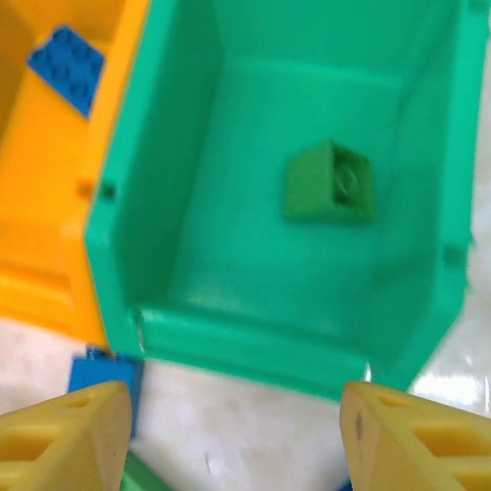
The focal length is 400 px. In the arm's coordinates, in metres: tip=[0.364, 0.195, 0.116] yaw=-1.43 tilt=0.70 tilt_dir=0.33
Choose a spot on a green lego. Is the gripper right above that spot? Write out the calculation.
Green lego: at (329, 178)
Spot straight below the gripper: (261, 378)
Offset right in the picture ≈ 0.032 m
Offset up in the picture ≈ 0.084 m
Picture right, in the arm's axes = (cos(yaw), sin(yaw)) = (cos(-1.43), sin(-1.43)) = (0.140, -0.990)
Picture up, in the arm's axes = (-sin(yaw), cos(yaw)) = (0.990, 0.140)
Move = offset right × picture right + offset up × picture up = 0.032 × (0.140, -0.990) + 0.084 × (0.990, 0.140) = (0.088, -0.020) m
Goal = tip + move = (0.364, 0.195) + (0.088, -0.020) = (0.452, 0.175) m
Length of the move = √(0.088² + (-0.020)²) = 0.090 m
Lined up (within 0.02 m)? 0.090 ≥ 0.02, so no
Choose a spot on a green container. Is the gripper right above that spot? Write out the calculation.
Green container: at (211, 281)
Spot straight below the gripper: (261, 378)
Offset right in the picture ≈ -0.026 m
Offset up in the picture ≈ 0.043 m
Picture right, in the arm's axes = (cos(yaw), sin(yaw)) = (cos(-1.43), sin(-1.43)) = (0.140, -0.990)
Picture up, in the arm's axes = (-sin(yaw), cos(yaw)) = (0.990, 0.140)
Move = offset right × picture right + offset up × picture up = -0.026 × (0.140, -0.990) + 0.043 × (0.990, 0.140) = (0.039, 0.032) m
Goal = tip + move = (0.364, 0.195) + (0.039, 0.032) = (0.403, 0.227) m
Length of the move = √(0.039² + 0.032²) = 0.050 m
Lined up (within 0.02 m)? 0.050 ≥ 0.02, so no
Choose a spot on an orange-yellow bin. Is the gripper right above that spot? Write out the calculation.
Orange-yellow bin: at (4, 159)
Spot straight below the gripper: (261, 378)
Offset right in the picture ≈ -0.149 m
Offset up in the picture ≈ 0.117 m
Picture right, in the arm's axes = (cos(yaw), sin(yaw)) = (cos(-1.43), sin(-1.43)) = (0.140, -0.990)
Picture up, in the arm's axes = (-sin(yaw), cos(yaw)) = (0.990, 0.140)
Move = offset right × picture right + offset up × picture up = -0.149 × (0.140, -0.990) + 0.117 × (0.990, 0.140) = (0.095, 0.164) m
Goal = tip + move = (0.364, 0.195) + (0.095, 0.164) = (0.459, 0.359) m
Length of the move = √(0.095² + 0.164²) = 0.190 m
Lined up (within 0.02 m)? 0.190 ≥ 0.02, so no
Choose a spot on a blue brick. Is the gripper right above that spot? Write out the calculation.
Blue brick: at (68, 63)
Spot straight below the gripper: (261, 378)
Offset right in the picture ≈ -0.103 m
Offset up in the picture ≈ 0.162 m
Picture right, in the arm's axes = (cos(yaw), sin(yaw)) = (cos(-1.43), sin(-1.43)) = (0.140, -0.990)
Picture up, in the arm's axes = (-sin(yaw), cos(yaw)) = (0.990, 0.140)
Move = offset right × picture right + offset up × picture up = -0.103 × (0.140, -0.990) + 0.162 × (0.990, 0.140) = (0.146, 0.125) m
Goal = tip + move = (0.364, 0.195) + (0.146, 0.125) = (0.510, 0.320) m
Length of the move = √(0.146² + 0.125²) = 0.192 m
Lined up (within 0.02 m)? 0.192 ≥ 0.02, so no
